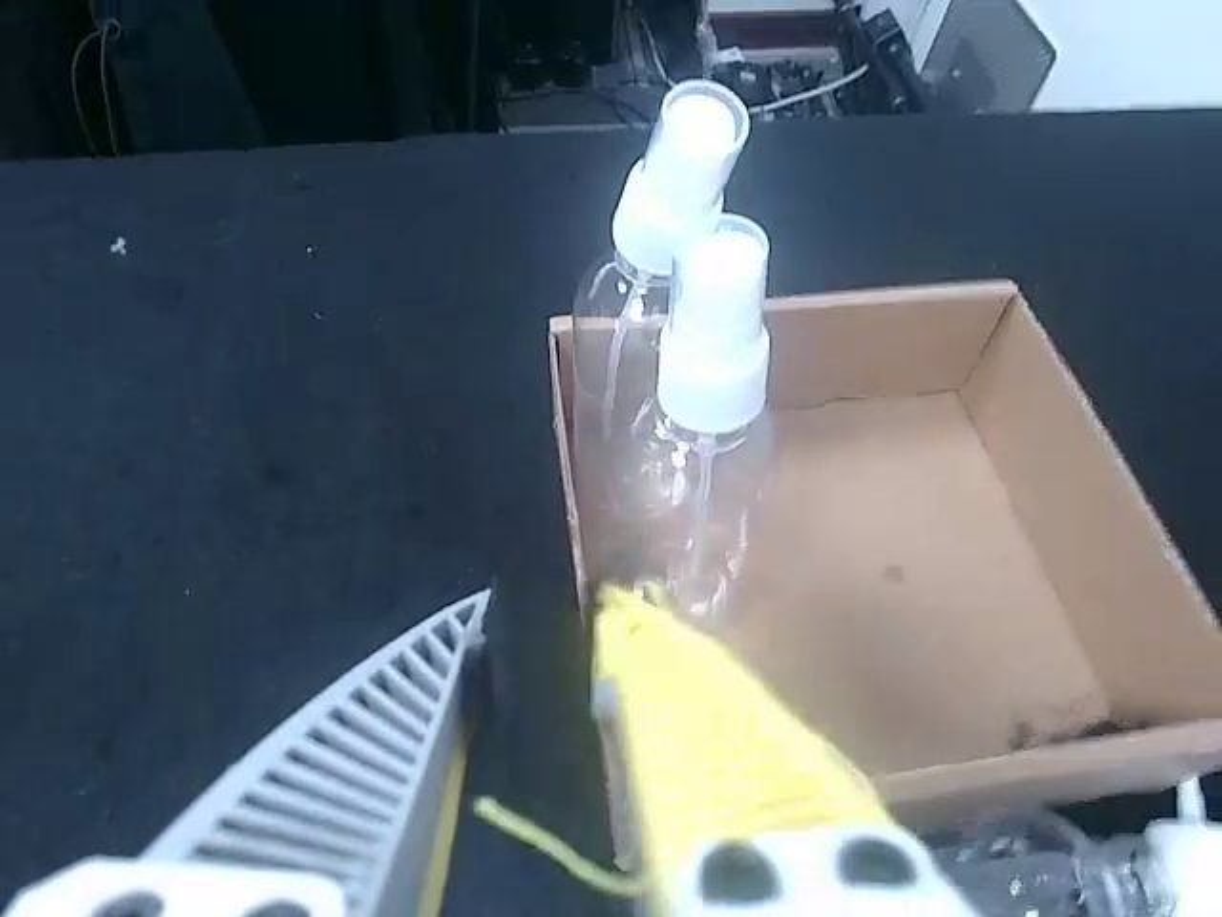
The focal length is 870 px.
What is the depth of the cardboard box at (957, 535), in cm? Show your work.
Real size ≈ 15.3 cm
Endpoints: (921, 288), (998, 804)
Apparent size = √((998 − 921)² + (804 − 288)²) = 522 px
Distance from the camera = focal length × real size ÷ apparent size = 870 × 15.3 ÷ 522 = 25.5 cm
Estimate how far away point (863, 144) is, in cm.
39.5
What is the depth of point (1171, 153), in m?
0.39
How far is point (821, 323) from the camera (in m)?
0.28
